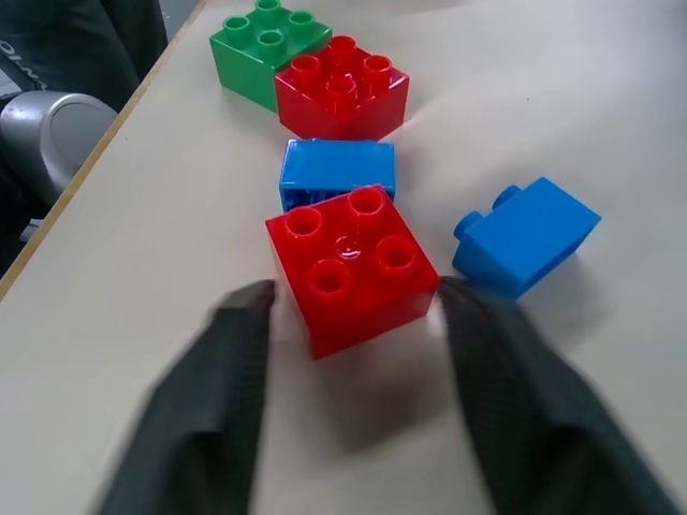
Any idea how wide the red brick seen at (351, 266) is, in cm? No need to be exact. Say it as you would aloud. three centimetres
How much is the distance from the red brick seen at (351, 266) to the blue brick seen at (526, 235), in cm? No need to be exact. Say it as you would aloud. four centimetres
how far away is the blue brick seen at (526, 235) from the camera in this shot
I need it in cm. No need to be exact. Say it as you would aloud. ten centimetres
